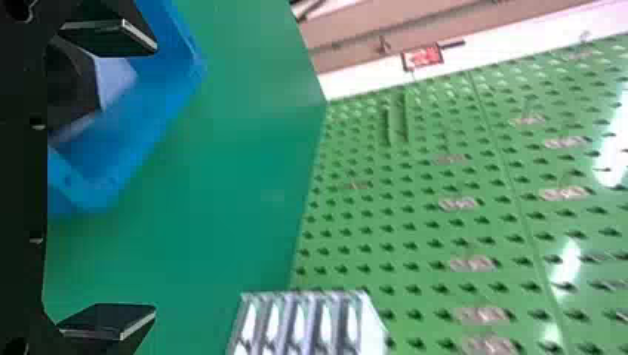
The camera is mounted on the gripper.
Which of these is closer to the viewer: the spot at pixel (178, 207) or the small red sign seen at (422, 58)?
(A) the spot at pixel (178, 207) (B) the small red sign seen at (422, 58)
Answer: (A)
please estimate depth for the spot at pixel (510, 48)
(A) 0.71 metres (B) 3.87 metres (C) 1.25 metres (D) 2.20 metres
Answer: (C)
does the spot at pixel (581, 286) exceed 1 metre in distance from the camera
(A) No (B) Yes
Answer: (A)
